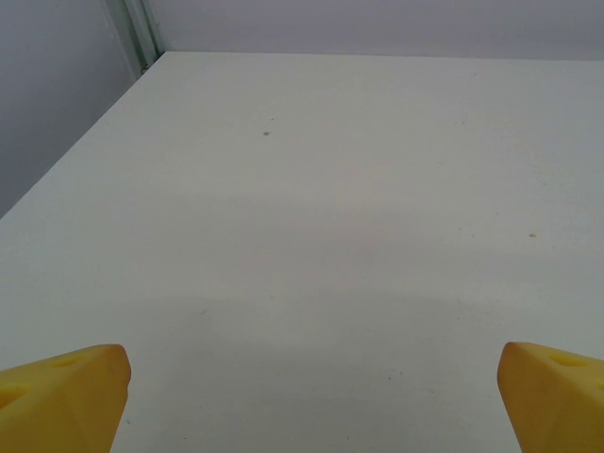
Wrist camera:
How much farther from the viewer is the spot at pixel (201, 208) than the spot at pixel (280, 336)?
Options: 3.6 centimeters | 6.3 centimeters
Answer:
6.3 centimeters
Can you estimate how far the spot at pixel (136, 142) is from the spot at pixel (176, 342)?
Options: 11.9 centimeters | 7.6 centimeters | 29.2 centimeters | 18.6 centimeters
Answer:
18.6 centimeters
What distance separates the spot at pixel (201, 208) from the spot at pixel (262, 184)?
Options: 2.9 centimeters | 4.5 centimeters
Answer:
4.5 centimeters
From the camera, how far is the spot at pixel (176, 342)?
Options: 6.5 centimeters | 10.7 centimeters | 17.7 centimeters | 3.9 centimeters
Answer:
17.7 centimeters
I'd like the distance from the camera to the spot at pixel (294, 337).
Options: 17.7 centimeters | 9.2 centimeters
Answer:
17.7 centimeters
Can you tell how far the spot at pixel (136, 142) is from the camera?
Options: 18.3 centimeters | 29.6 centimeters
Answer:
29.6 centimeters
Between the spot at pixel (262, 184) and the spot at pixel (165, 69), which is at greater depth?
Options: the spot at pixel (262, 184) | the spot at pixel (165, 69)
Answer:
the spot at pixel (165, 69)
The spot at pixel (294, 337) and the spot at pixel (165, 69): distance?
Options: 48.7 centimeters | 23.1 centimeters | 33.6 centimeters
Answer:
33.6 centimeters
